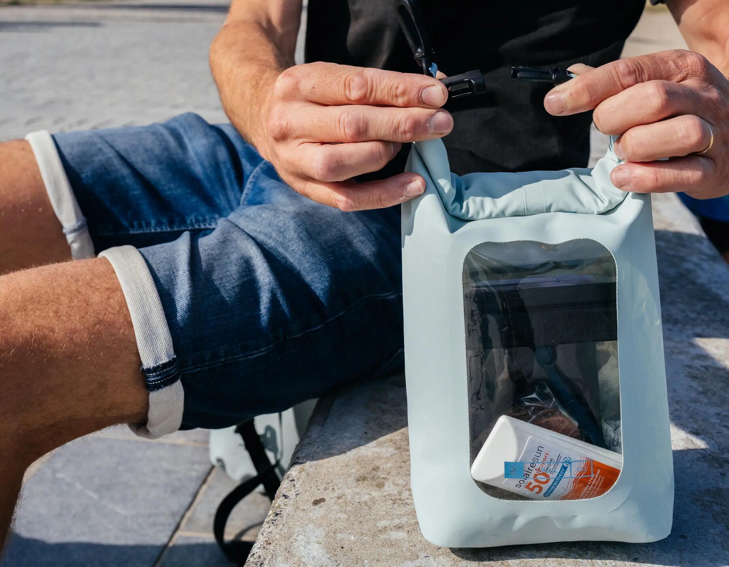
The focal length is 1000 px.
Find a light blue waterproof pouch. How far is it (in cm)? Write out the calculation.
Position in the image: (533, 359)
Endpoints: (510, 175), (556, 540)
Span in pixels = √((556 − 510)² + (540 − 175)²) = 368 px
Actual span ≈ 22.7 cm
Distance from the camera = focal length × actual span ÷ span in pixels = 1000 × 22.7 ÷ 368 = 61.7 cm
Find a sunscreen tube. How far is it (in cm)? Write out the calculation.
Position in the image: (544, 463)
Endpoints: (478, 452), (617, 475)
Span in pixels = √((617 − 478)² + (475 − 452)²) = 141 px
Actual span ≈ 8.6 cm
Distance from the camera = focal length × actual span ÷ span in pixels = 1000 × 8.6 ÷ 141 = 61.0 cm
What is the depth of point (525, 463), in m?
0.61
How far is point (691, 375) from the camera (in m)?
0.86
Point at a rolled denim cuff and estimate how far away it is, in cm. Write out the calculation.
Position in the image: (149, 342)
Endpoints: (127, 246), (170, 433)
Span in pixels = √((170 − 127)² + (433 − 246)²) = 192 px
Actual span ≈ 13.0 cm
Distance from the camera = focal length × actual span ÷ span in pixels = 1000 × 13.0 ÷ 192 = 67.7 cm
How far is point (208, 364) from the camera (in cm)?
69.6
